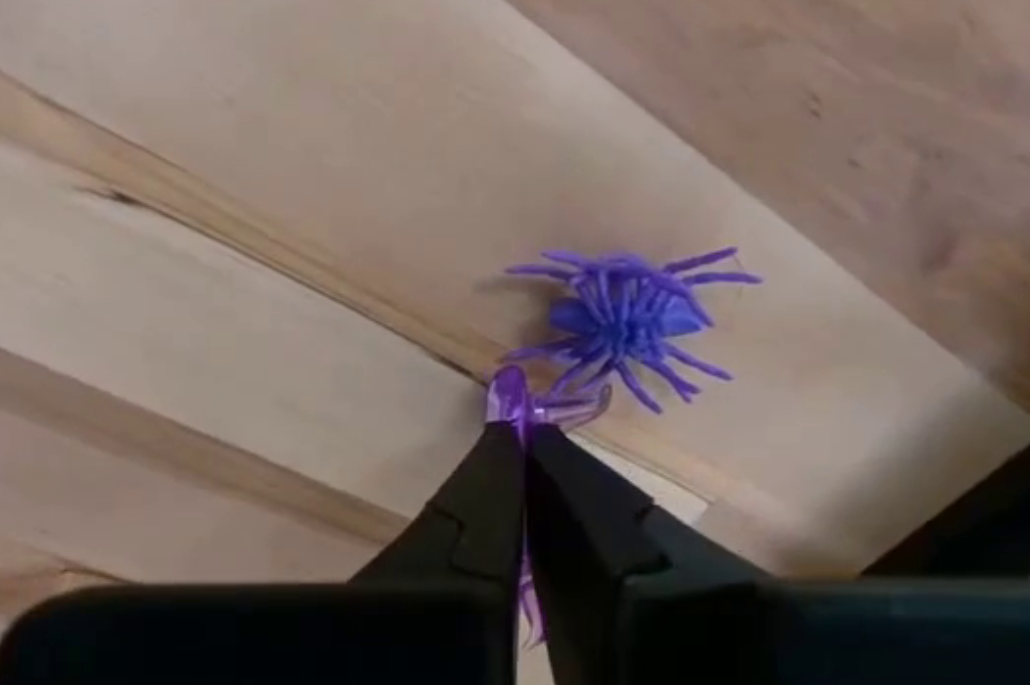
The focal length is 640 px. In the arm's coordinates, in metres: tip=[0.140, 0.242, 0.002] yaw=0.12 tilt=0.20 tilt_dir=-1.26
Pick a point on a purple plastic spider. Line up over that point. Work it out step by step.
Purple plastic spider: pixel (637, 308)
Spot straight below the gripper: (523, 412)
Error right in the picture ≈ 0.017 m
Error up in the picture ≈ 0.023 m
Picture right, in the arm's axes = (cos(yaw), sin(yaw)) = (cos(0.12), sin(0.12)) = (0.993, 0.120)
Picture up, in the arm's axes = (-sin(yaw), cos(yaw)) = (-0.120, 0.993)
Move = error right × picture right + error up × picture up = 0.017 × (0.993, 0.120) + 0.023 × (-0.120, 0.993) = (0.014, 0.025) m
New position = tip + move = (0.140, 0.242) + (0.014, 0.025) = (0.154, 0.267) m
Length of the move = √(0.014² + 0.025²) = 0.029 m
Lined up before the move (within 0.02 m)? 0.029 ≥ 0.02, so no
